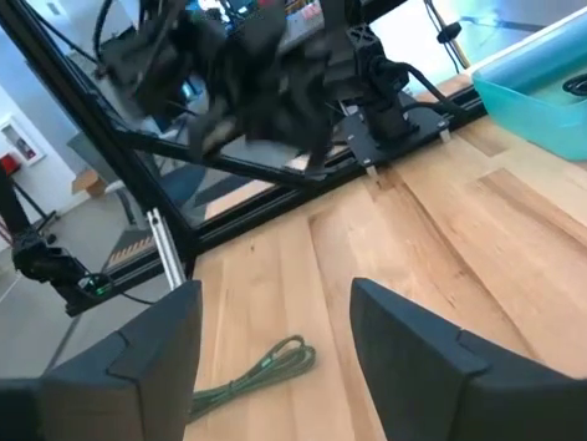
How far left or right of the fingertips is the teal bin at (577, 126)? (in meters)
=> 0.300 m to the right
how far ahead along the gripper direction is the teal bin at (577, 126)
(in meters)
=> 0.283 m
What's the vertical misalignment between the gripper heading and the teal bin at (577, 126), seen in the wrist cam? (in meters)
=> 0.013 m up
